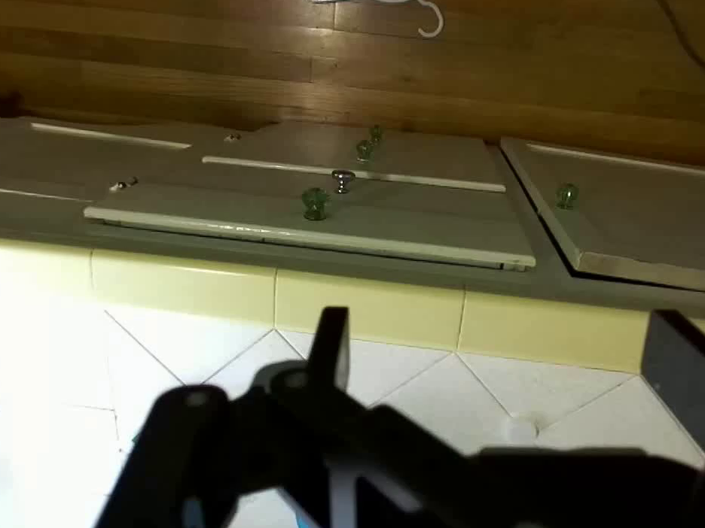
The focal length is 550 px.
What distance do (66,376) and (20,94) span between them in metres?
1.179

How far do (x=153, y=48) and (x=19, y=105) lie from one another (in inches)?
15.22

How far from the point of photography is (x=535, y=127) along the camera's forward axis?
126.4cm

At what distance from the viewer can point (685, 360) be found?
0.133m

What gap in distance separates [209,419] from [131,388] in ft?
1.528

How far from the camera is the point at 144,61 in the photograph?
53.40 inches

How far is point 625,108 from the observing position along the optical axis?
121.6 centimetres

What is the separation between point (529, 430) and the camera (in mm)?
474

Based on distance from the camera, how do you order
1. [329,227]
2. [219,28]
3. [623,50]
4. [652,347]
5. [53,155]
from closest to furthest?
[652,347] → [329,227] → [53,155] → [623,50] → [219,28]

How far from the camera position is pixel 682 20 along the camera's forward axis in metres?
1.137

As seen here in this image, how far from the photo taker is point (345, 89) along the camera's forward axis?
1305 mm

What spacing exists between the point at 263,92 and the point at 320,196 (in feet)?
2.757

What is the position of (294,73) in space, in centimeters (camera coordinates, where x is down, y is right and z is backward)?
(-44.8, -13.5, -131.2)

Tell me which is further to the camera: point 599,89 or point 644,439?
point 599,89

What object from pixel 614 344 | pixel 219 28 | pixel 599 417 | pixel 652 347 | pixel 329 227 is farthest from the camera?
pixel 219 28

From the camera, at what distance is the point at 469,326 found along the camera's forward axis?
0.445 metres

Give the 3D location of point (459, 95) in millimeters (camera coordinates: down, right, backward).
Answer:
(-391, 247, -1268)

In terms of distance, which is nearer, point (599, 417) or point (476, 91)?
point (599, 417)

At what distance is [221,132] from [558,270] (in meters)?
0.836

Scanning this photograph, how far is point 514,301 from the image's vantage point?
43.4 cm

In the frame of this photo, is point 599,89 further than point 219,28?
No

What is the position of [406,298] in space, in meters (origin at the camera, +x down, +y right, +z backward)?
(0.028, 0.044, -0.444)

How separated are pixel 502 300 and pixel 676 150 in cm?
105.2
